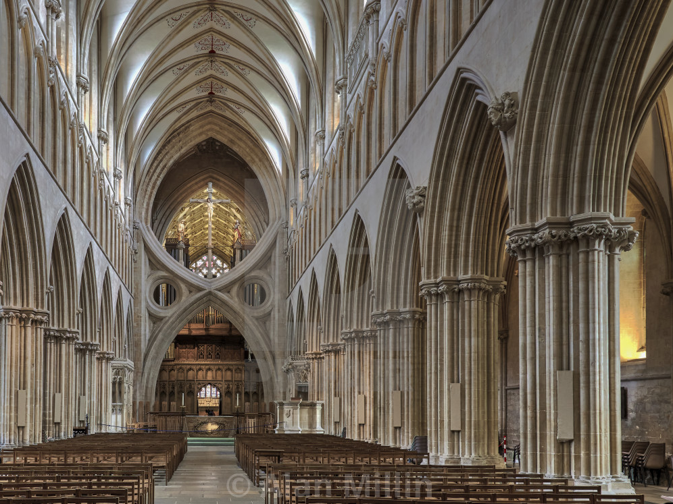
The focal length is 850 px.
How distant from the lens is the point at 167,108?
41.3 m

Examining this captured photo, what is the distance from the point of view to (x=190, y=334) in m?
51.9

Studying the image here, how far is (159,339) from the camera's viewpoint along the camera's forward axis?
4504 centimetres

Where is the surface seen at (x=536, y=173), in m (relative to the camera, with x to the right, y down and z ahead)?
(2.81, -1.10, 12.03)

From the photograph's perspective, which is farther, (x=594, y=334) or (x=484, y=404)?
(x=484, y=404)

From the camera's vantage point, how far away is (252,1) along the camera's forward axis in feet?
107

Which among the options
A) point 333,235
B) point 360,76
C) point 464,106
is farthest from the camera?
point 333,235

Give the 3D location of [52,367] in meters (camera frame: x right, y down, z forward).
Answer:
(-8.41, 3.42, 25.18)

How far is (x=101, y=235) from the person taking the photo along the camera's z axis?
107 feet

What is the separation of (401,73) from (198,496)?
10804 millimetres

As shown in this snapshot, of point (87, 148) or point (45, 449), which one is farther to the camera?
point (87, 148)

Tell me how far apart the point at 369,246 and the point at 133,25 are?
14.5 meters

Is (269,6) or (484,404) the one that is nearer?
(484,404)

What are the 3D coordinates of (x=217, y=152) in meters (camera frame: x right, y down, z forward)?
(-6.89, -5.74, 49.19)

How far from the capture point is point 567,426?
1111 cm

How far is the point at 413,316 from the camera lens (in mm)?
20767

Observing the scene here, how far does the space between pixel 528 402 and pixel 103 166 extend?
81.6 feet

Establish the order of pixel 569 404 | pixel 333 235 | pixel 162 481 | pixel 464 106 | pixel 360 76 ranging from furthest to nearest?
1. pixel 333 235
2. pixel 360 76
3. pixel 162 481
4. pixel 464 106
5. pixel 569 404

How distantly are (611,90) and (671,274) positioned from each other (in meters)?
8.37

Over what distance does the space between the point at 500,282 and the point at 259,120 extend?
28433 millimetres

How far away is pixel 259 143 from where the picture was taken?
147 ft

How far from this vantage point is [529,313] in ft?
39.2

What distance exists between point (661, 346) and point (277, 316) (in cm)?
2865
